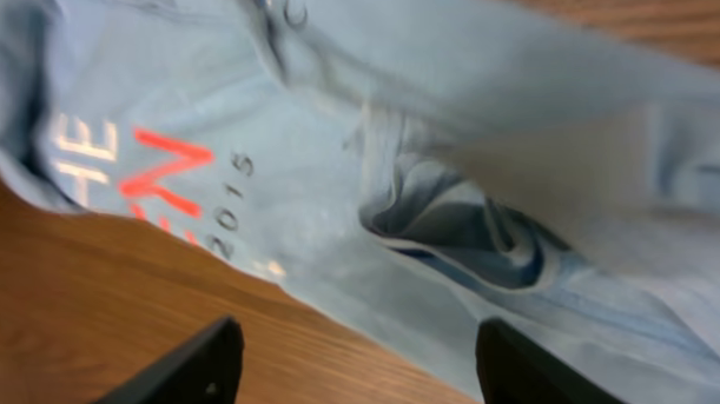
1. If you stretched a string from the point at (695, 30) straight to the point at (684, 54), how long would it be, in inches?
I'd say 0.4 inches.
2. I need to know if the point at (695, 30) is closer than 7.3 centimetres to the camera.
no
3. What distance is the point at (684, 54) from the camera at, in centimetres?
Approximately 14.3 centimetres.
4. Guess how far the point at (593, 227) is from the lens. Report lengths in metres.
Close to 0.161 metres.
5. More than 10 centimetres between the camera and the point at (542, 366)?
no
